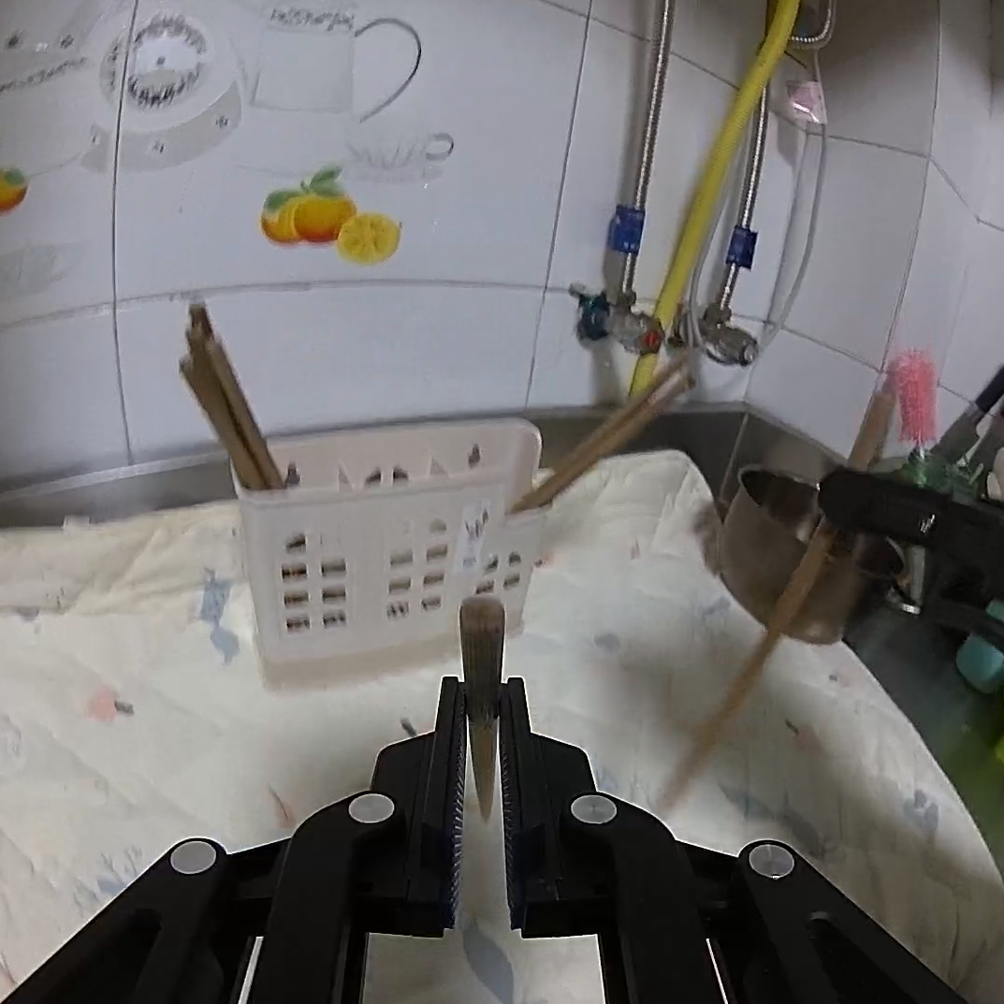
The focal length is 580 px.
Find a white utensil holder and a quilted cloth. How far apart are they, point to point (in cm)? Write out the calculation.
White utensil holder: pixel (385, 553), depth ≈ 32.0 cm
Quilted cloth: pixel (105, 657), depth ≈ 33.0 cm
Gap in the image plane ≈ 21.7 cm
Depth gap = 33.0 - 32.0 = 1.0 cm
Straight-line distance = √(gap in the image plane² + depth gap²) = √(21.7² + 1.0²) = 21.7 cm
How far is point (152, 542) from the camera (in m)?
0.344
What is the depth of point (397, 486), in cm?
29.9
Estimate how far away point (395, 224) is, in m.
0.357
